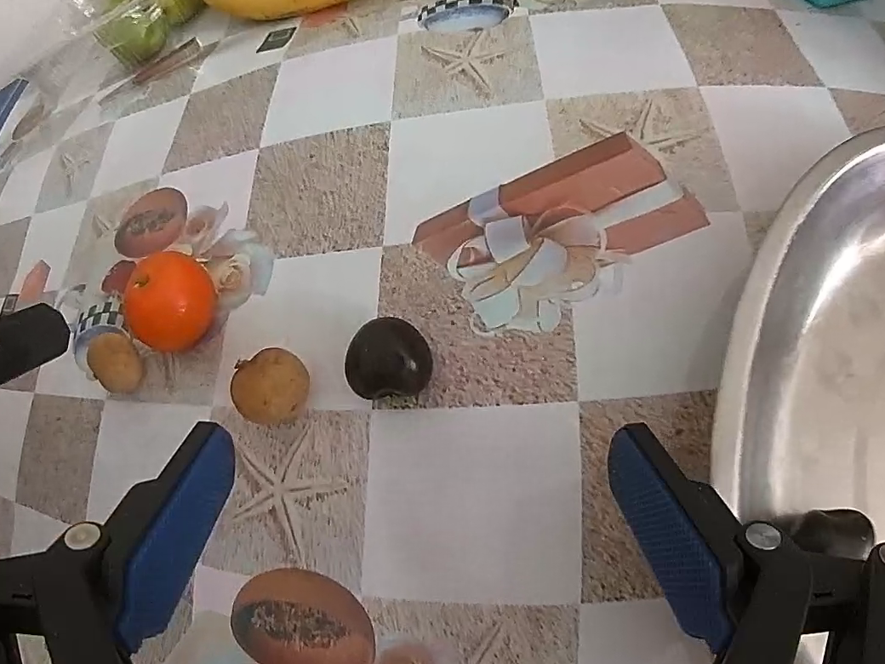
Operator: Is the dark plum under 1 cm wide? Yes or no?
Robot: no
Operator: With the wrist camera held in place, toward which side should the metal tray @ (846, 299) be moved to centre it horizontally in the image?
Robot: left
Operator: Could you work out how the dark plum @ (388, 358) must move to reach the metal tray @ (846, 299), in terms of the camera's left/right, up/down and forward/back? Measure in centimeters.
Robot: 15.1 cm right, then 1.7 cm up, then 2.4 cm back
